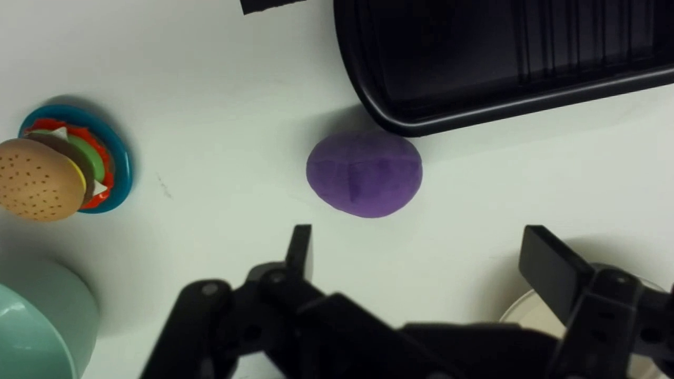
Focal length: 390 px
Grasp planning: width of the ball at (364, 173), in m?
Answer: 0.082 m
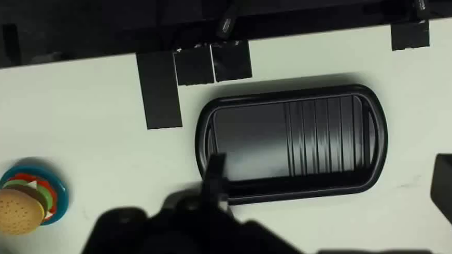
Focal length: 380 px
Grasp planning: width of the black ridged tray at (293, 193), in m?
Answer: 0.150 m
